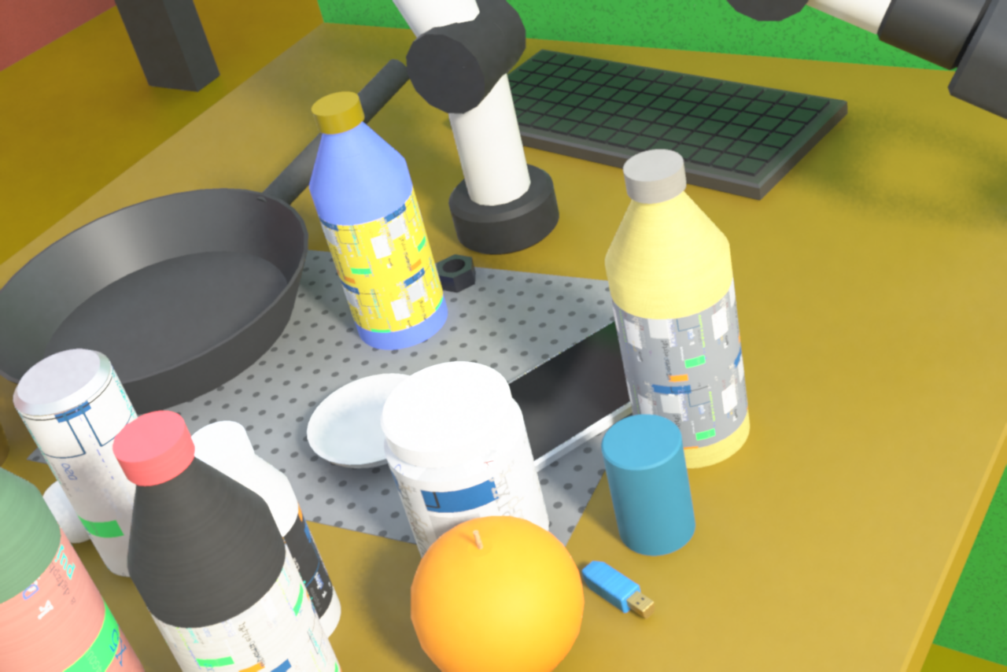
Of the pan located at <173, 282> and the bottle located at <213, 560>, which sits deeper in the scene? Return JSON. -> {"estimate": "pan"}
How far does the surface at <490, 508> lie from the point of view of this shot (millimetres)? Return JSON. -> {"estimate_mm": 648}
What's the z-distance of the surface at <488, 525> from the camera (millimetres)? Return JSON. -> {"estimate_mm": 612}
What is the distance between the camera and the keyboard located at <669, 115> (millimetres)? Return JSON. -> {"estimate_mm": 1007}
